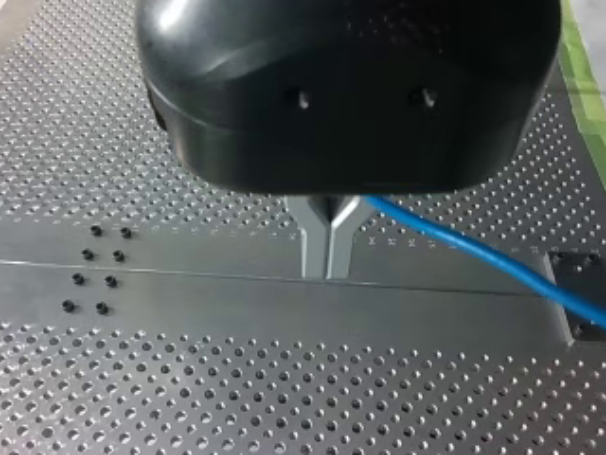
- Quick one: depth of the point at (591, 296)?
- 54.0 centimetres.
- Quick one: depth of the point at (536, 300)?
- 53.9 centimetres.
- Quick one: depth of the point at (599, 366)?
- 49.5 centimetres.
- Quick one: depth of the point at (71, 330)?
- 49.7 centimetres.
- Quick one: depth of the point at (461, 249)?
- 56.0 centimetres.
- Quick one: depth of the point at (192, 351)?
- 48.7 centimetres.
